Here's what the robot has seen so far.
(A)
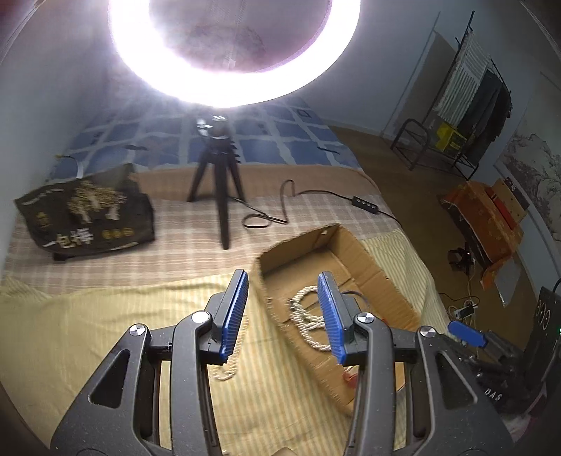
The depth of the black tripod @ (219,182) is 295 mm.
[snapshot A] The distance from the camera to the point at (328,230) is 346 mm.
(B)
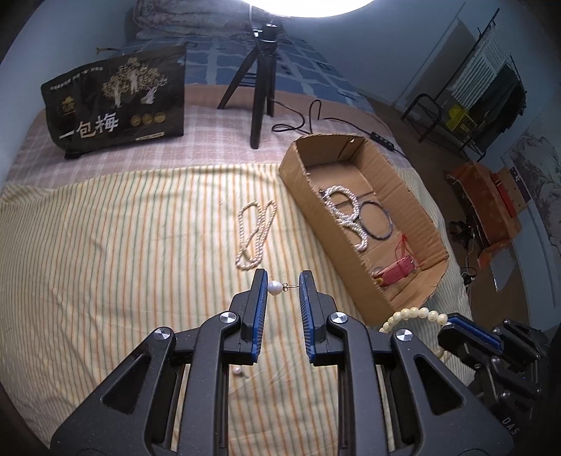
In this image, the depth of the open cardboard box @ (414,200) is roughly 301 mm.
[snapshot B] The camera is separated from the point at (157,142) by 283 mm.
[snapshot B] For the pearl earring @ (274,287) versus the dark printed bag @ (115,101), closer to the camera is the pearl earring.
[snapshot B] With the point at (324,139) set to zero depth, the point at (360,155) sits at 57 mm.
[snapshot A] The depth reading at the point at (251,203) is 421 mm.
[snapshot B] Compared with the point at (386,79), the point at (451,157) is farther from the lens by 240 mm.
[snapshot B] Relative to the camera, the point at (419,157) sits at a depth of 1329 mm.
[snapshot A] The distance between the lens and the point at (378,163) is 1467 mm.
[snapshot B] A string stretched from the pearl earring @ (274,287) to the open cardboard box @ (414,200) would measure 280 mm.
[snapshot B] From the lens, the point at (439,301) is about 293 mm away.
